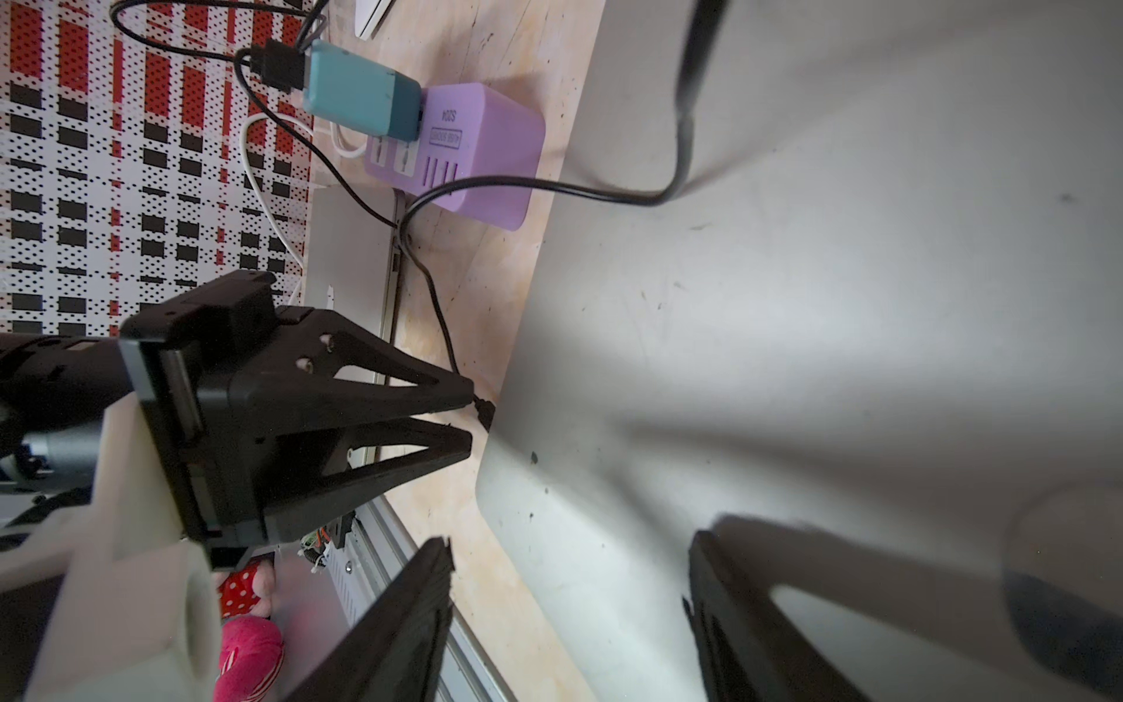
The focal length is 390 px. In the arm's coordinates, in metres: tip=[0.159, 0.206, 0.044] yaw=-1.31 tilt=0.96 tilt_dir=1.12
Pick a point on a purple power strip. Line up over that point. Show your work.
Purple power strip: at (473, 151)
Going straight down, the gripper lands at: (634, 541)
Offset right in the image: about -0.061 m
Offset up in the image: about 0.127 m
Image right, in the arm's axes = (cos(yaw), sin(yaw)) = (cos(-1.31), sin(-1.31)) = (0.258, -0.966)
Image up, in the arm's axes = (-sin(yaw), cos(yaw)) = (0.966, 0.258)
Move = offset right * image right + offset up * image up = -0.061 * (0.258, -0.966) + 0.127 * (0.966, 0.258) = (0.107, 0.092) m
New position = tip + move = (0.159, 0.206) + (0.107, 0.092) = (0.266, 0.298) m
Distance to move = sqrt(0.107^2 + 0.092^2) = 0.141 m
Lined up before the move (within 0.02 m)? 0.141 >= 0.02, so no
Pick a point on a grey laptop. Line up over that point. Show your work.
Grey laptop: at (790, 304)
Going straight down, the gripper lands at: (634, 541)
Offset right in the image: about 0.044 m
Offset up in the image: about 0.058 m
Image right, in the arm's axes = (cos(yaw), sin(yaw)) = (cos(-1.31), sin(-1.31)) = (0.258, -0.966)
Image up, in the arm's axes = (-sin(yaw), cos(yaw)) = (0.966, 0.258)
Move = offset right * image right + offset up * image up = 0.044 * (0.258, -0.966) + 0.058 * (0.966, 0.258) = (0.067, -0.028) m
New position = tip + move = (0.159, 0.206) + (0.067, -0.028) = (0.226, 0.178) m
Distance to move = sqrt(0.067^2 + (-0.028)^2) = 0.073 m
Lined up before the move (within 0.02 m)? 0.073 >= 0.02, so no
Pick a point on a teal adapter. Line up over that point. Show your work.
Teal adapter: at (359, 96)
Going straight down, the gripper lands at: (634, 541)
Offset right in the image: about -0.114 m
Offset up in the image: about 0.163 m
Image right, in the arm's axes = (cos(yaw), sin(yaw)) = (cos(-1.31), sin(-1.31)) = (0.258, -0.966)
Image up, in the arm's axes = (-sin(yaw), cos(yaw)) = (0.966, 0.258)
Move = offset right * image right + offset up * image up = -0.114 * (0.258, -0.966) + 0.163 * (0.966, 0.258) = (0.128, 0.152) m
New position = tip + move = (0.159, 0.206) + (0.128, 0.152) = (0.287, 0.358) m
Distance to move = sqrt(0.128^2 + 0.152^2) = 0.199 m
Lined up before the move (within 0.02 m)? 0.199 >= 0.02, so no
